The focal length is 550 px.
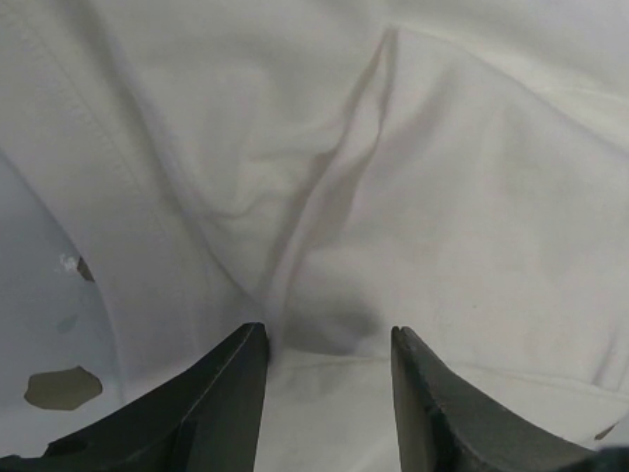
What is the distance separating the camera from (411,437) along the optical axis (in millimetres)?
98

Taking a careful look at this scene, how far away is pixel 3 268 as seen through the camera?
0.463 ft

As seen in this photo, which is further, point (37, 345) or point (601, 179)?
point (601, 179)

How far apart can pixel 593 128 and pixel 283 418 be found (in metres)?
0.143

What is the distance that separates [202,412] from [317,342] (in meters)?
0.087

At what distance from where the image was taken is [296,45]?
13.9 centimetres

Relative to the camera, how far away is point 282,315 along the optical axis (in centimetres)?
16.5

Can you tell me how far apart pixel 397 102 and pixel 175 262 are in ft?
0.247

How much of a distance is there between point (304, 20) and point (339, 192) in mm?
47

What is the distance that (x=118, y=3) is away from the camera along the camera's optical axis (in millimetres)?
126

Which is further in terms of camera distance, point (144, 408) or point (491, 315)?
point (491, 315)

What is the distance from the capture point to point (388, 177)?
159 mm

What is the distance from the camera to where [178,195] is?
5.75 inches

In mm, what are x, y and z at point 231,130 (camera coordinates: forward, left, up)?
(143, 21, 27)

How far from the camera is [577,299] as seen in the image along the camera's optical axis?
0.201 meters

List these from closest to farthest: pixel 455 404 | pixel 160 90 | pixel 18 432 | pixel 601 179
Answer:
pixel 455 404 → pixel 160 90 → pixel 18 432 → pixel 601 179

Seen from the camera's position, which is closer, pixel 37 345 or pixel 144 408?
pixel 144 408

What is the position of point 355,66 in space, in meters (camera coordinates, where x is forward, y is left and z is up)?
(0.147, -0.011, 0.046)

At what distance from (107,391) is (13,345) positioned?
0.092 ft

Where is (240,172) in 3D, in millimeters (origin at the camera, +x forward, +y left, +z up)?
(146, 19, 17)

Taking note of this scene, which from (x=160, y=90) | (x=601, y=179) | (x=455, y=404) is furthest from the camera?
(x=601, y=179)

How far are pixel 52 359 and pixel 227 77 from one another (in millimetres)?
89

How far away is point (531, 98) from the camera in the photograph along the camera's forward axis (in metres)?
0.162
